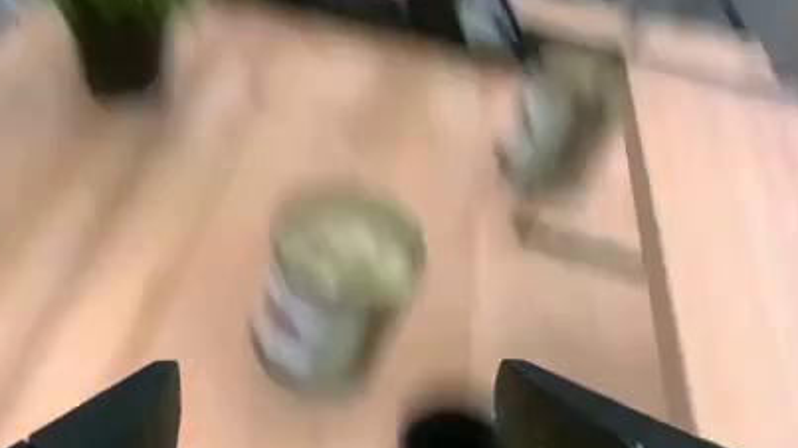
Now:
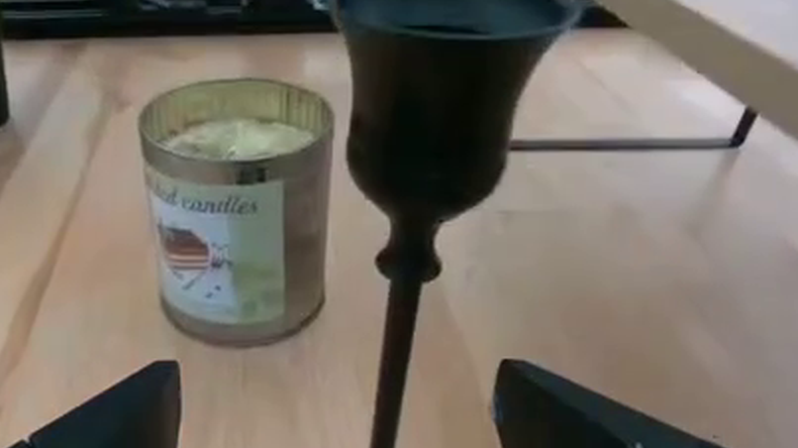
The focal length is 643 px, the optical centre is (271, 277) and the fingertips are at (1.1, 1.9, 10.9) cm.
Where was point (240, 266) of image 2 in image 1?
[317, 350]
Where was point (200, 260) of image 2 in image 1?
[289, 329]
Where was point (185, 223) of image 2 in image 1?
[285, 301]
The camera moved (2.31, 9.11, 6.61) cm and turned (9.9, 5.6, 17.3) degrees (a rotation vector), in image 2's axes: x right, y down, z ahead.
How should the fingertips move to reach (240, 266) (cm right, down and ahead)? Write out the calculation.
Match in image 1: (317, 350)
Lens distortion: small
With the camera's turn undone = (317, 350) rotated by (-9.9, -5.6, -17.3) degrees = (293, 456)
Disparity in y = 456 − 266 = 190 px
Pixels from centre = 456 − 277 = 179 px
Depth = (focal length × move down − pixels from centre × move ahead) ÷ disparity = (643 × 9.11 − 179 × 6.61) ÷ 190 = (5857.73 − 1183.19) ÷ 190 = 4674.54 ÷ 190 = 24.6 cm
Right of the camera = (x − centre x) × depth ÷ focal length = (240 − 271) × 24.6 ÷ 643 = -1.2 cm
Down from the camera = (y − centre y) × depth ÷ focal length = (266 − 277) × 24.6 ÷ 643 = -0.4 cm
Offset = (right, down, depth) − fingertips = (-1.2, -0.4, 24.6) − (1.1, 1.9, 10.9) = (-2.3, -2.3, 13.7) cm
Between the fingers? no
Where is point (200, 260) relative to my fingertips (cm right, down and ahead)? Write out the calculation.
Match in image 1: (289, 329)
Lens distortion: small
With the camera's turn undone = (289, 329) rotated by (-9.9, -5.6, -17.3) degrees = (259, 444)
Disparity in y = 444 − 260 = 184 px
Pixels from centre = 444 − 277 = 167 px
Depth = (focal length × move down − pixels from centre × move ahead) ÷ disparity = (643 × 9.11 − 167 × 6.61) ÷ 184 = (5857.73 − 1103.87) ÷ 184 = 4753.86 ÷ 184 = 25.8 cm
Right of the camera = (x − centre x) × depth ÷ focal length = (200 − 271) × 25.8 ÷ 643 = -2.8 cm
Down from the camera = (y − centre y) × depth ÷ focal length = (260 − 277) × 25.8 ÷ 643 = -0.7 cm
Offset = (right, down, depth) − fingertips = (-2.8, -0.7, 25.8) − (1.1, 1.9, 10.9) = (-3.9, -2.6, 14.9) cm
Between the fingers? no
